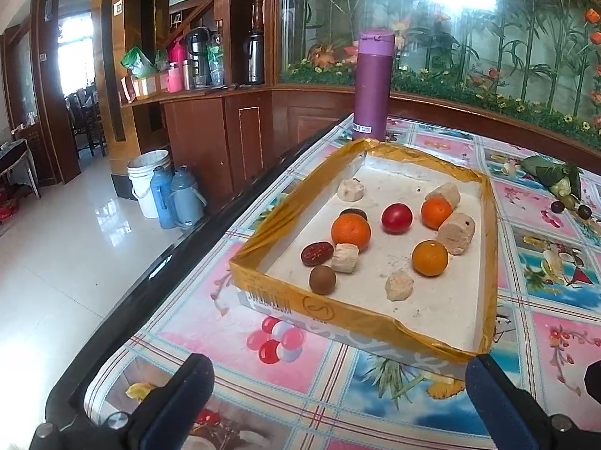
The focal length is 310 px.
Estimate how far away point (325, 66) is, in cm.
121.9
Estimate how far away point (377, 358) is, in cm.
20.2
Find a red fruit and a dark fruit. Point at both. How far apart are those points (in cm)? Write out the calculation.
Red fruit: at (397, 218), depth ≈ 30.0 cm
Dark fruit: at (317, 254), depth ≈ 26.1 cm
Difference in the image plane ≈ 8.6 cm
Depth difference = 30.0 - 26.1 = 3.9 cm
Total distance = √(difference in the image plane² + depth difference²) = √(8.6² + 3.9²) = 9.4 cm
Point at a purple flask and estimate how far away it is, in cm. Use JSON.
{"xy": [374, 52], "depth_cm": 41.5}
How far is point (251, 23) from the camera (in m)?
1.181
